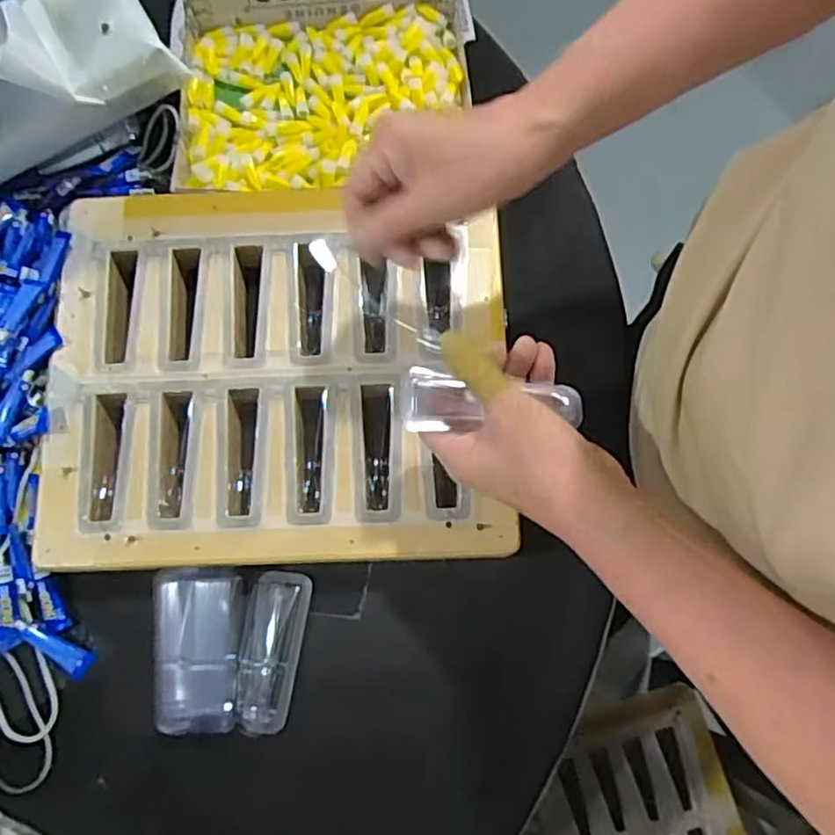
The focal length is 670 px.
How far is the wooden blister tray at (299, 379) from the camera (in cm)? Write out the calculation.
Opposite edges: (33, 533), (521, 536)
Actual size ≈ 38.0 cm
Size in the image = √((521 - 33)² + (536 - 533)²) = 488 px
Distance from the camera = focal length × actual size / size in the image = 670 × 38.0 / 488 = 52.2 cm
